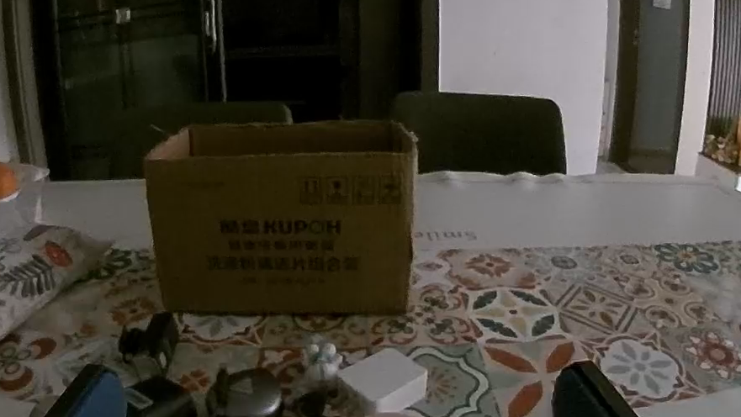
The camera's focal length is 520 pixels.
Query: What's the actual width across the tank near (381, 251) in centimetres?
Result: tank not visible
Query: Would the cardboard box near (283, 220) go between two walls 16cm apart?
Result: no
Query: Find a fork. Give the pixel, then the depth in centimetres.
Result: not in the image
